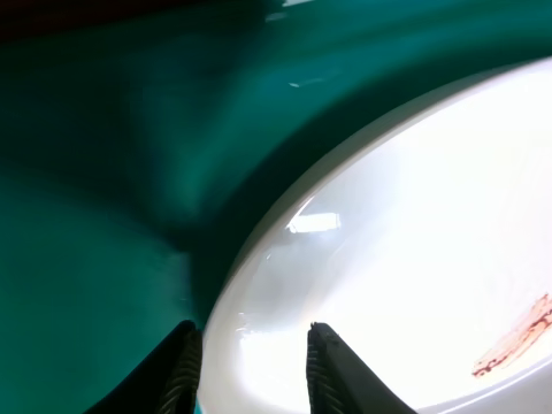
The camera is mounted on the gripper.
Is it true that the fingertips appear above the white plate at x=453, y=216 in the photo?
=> No
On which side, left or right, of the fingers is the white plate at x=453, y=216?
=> Right
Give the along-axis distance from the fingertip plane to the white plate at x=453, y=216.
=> About 32 mm
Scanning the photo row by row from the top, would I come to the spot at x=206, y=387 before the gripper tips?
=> No
